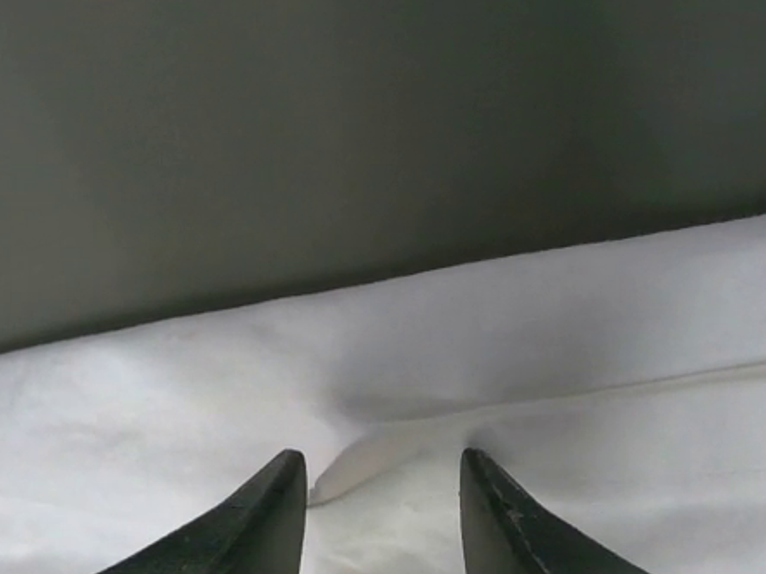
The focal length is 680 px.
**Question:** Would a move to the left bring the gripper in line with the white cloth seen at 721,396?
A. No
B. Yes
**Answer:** A. No

